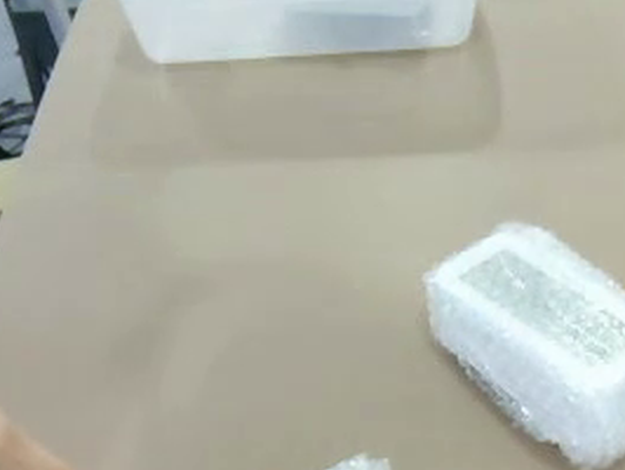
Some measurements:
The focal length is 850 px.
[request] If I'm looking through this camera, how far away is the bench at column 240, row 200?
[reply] 0.639 m.
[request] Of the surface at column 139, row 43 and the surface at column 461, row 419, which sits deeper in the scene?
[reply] The surface at column 139, row 43.
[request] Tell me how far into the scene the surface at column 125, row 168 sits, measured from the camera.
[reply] 0.680 m.
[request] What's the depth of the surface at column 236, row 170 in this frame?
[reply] 0.663 m.
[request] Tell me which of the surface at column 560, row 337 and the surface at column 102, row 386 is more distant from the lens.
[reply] The surface at column 102, row 386.
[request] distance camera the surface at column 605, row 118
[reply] 0.664 m.
